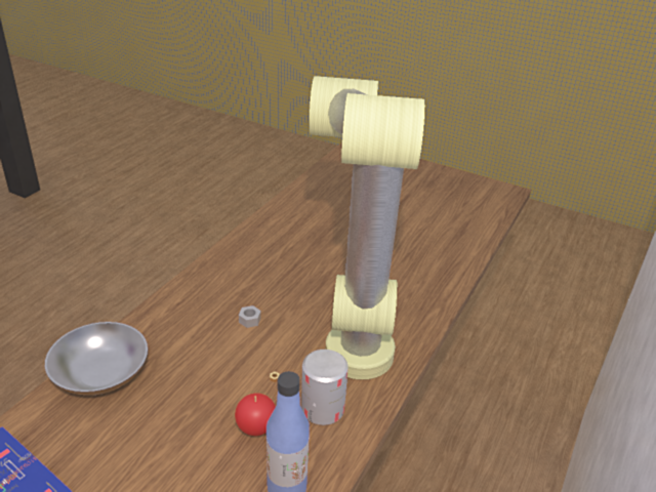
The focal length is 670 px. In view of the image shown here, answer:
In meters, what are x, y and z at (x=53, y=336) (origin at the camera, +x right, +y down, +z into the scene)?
(-0.933, 0.309, 2.265)

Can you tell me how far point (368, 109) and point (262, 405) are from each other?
49.7cm

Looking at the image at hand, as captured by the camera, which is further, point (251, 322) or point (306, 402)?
point (251, 322)

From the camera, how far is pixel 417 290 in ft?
4.671

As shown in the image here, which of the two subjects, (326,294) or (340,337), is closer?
(340,337)

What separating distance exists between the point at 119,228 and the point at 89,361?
1700mm

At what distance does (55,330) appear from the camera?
2.290 m

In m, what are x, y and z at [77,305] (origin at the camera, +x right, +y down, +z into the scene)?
(-0.903, 0.216, 2.400)

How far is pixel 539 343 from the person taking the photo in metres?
2.346

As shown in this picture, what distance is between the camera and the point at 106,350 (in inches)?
48.24

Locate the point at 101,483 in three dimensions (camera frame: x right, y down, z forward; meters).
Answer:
(-0.341, 0.358, 1.006)

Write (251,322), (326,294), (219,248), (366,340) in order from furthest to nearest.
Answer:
(219,248) > (326,294) > (251,322) > (366,340)

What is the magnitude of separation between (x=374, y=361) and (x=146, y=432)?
407mm

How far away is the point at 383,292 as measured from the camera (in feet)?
3.691

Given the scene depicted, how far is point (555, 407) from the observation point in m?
2.106

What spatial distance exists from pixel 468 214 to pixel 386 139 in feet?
2.775

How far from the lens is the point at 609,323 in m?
2.454

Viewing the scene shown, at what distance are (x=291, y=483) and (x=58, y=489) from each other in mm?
344

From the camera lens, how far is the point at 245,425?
3.472 ft

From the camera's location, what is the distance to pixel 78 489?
0.995 m

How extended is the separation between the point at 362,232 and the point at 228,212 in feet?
6.569

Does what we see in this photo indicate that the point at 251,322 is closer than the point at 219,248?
Yes

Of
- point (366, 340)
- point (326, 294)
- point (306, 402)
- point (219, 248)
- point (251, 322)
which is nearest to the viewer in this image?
point (306, 402)
